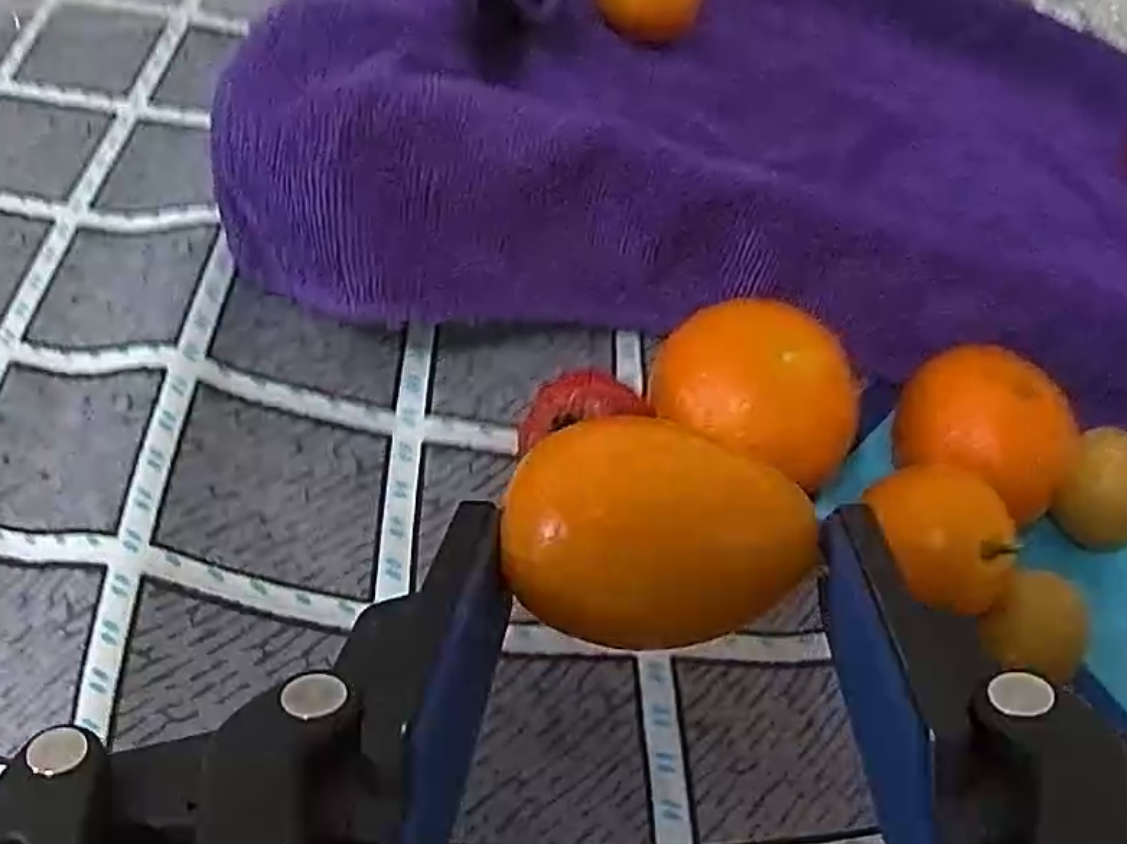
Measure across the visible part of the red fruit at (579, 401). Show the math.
True size ≈ 2.0 cm
Endpoints: (519, 421), (628, 386)
Size in pixels = √((628 - 519)² + (421 - 386)²) = 114 px
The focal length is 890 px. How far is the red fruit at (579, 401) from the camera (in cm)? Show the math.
Depth = focal length · true size / size in pixels = 890 · 2.0 / 114 = 15.6 cm
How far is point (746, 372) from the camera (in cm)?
15.3
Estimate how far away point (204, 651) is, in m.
0.110
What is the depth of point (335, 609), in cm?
12.4
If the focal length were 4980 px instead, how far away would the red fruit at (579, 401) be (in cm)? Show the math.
Depth = focal length · true size / size in pixels = 4980 · 2.0 / 114 = 87.4 cm
